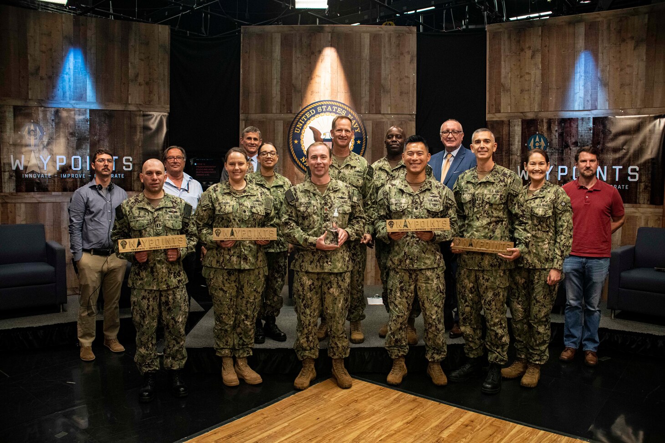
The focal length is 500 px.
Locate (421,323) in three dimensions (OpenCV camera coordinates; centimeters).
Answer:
(85, 98, 480)

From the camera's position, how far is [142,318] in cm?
363

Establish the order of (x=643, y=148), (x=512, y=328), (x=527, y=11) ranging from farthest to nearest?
1. (x=527, y=11)
2. (x=643, y=148)
3. (x=512, y=328)

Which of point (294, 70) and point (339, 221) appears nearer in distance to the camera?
point (339, 221)

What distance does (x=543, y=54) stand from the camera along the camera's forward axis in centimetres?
649

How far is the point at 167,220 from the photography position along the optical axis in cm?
367

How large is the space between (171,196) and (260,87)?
3561 millimetres

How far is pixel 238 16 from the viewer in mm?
11016

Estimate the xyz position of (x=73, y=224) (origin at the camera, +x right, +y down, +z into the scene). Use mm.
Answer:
(-2351, 29, 4551)

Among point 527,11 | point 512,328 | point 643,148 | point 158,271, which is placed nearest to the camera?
point 158,271

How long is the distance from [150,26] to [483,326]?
5.69 metres

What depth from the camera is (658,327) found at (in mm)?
4973

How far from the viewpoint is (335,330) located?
383 centimetres

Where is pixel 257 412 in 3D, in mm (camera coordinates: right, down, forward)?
(-530, 1341, 3521)

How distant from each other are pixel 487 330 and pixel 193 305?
3.35m

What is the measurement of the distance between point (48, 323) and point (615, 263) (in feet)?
19.2

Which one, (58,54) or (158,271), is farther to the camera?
(58,54)

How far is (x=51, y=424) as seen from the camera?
3.36 metres

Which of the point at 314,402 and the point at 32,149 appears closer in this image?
the point at 314,402

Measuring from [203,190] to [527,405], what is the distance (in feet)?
19.3

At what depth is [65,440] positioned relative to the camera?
3143 mm

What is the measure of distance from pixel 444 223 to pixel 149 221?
215 centimetres

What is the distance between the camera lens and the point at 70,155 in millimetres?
6551
